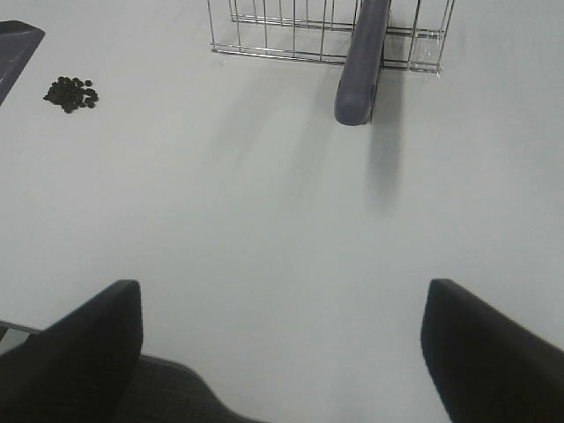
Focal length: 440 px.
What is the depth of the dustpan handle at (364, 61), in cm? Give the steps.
Actual size ≈ 2.6 cm
Edge pixels: (347, 58), (379, 64)
Size in pixels = √((379 - 347)² + (64 - 58)²) = 33 px
Distance from the camera = focal length · actual size / size in pixels = 440 · 2.6 / 33 = 34.7 cm
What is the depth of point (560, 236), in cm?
39.6
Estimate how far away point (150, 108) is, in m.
0.52
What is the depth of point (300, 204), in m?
0.43
